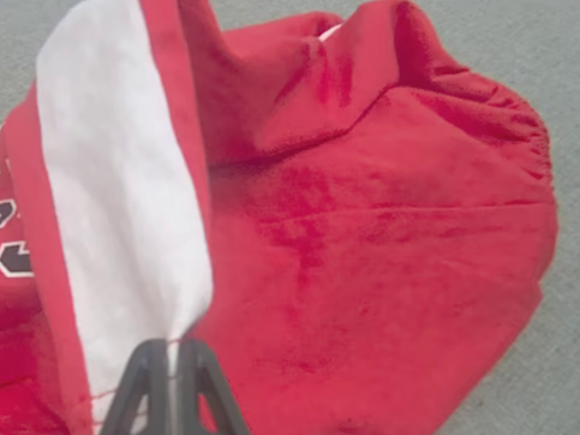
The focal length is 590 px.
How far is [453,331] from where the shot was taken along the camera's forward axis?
18.7 cm

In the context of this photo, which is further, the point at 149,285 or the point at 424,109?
the point at 424,109

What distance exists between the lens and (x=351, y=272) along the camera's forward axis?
18.4 centimetres

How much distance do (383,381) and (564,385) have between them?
0.287 feet

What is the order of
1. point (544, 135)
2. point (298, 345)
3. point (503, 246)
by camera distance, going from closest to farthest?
point (298, 345)
point (503, 246)
point (544, 135)

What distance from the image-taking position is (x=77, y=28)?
0.141 meters

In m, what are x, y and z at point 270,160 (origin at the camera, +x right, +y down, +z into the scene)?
(-0.007, -0.018, 0.197)

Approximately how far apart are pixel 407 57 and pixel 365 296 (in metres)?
0.099

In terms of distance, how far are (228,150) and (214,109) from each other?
0.056 feet

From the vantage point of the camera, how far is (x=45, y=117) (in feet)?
0.445

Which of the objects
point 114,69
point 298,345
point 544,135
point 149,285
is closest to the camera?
point 149,285

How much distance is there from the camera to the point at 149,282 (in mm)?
109

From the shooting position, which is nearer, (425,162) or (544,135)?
(425,162)

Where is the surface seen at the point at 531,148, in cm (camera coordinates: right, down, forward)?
(8.0, -2.2, 22.1)

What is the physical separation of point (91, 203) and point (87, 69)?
0.110ft

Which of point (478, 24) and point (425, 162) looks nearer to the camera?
point (425, 162)

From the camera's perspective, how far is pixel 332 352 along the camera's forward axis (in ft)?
0.571

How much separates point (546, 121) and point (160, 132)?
0.907 feet

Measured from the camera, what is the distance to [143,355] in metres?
0.093

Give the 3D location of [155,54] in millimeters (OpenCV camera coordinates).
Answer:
(-30, -35, 132)

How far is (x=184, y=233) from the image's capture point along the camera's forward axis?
111mm

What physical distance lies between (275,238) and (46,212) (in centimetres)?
7.7

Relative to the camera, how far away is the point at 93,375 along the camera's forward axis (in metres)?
0.110
